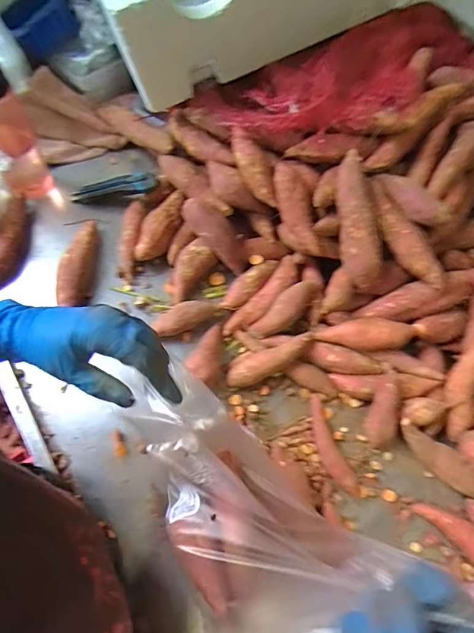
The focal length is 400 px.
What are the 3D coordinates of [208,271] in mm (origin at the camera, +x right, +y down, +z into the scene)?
(-45, -71, 619)

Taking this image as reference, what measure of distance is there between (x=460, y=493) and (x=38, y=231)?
74.5 centimetres

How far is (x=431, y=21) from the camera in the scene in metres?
0.591

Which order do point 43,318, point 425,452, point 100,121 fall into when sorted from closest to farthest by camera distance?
point 43,318 < point 425,452 < point 100,121

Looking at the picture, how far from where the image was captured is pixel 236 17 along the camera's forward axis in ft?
1.802

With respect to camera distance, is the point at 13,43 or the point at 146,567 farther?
the point at 13,43

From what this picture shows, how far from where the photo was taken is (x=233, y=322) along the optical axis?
0.594m

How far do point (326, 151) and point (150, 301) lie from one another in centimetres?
33.9

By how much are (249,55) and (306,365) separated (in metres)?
0.509

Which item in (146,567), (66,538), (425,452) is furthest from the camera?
(425,452)

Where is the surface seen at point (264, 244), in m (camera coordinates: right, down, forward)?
(0.044, -0.115, 0.631)

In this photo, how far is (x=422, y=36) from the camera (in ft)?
1.899

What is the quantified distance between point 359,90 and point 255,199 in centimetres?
20.9

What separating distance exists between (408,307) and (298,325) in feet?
0.509

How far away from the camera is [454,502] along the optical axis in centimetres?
52.1

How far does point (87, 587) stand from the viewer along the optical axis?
27.1 centimetres

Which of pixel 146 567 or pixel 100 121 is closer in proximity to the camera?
pixel 146 567

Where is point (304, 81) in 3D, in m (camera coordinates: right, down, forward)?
(0.097, -0.335, 0.564)

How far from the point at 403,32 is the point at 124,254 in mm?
531

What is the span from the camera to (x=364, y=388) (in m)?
0.549

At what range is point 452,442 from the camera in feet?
1.747

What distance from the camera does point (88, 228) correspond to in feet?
2.115

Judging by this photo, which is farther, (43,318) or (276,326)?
(276,326)
